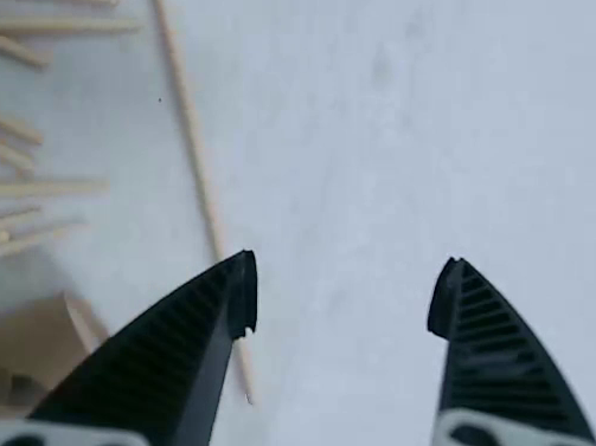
Estimate how far from the lens pixel 408,406 is. Answer in mm.
258 mm.
What's the distance to the stray chopstick at 185,121 from the camera position? Answer in mm.
218 mm.
Out of pixel 455,283 and pixel 149,407, which one is the farther away?
Pixel 455,283.
closer one? pixel 141,392 / pixel 548,316
Pixel 141,392.
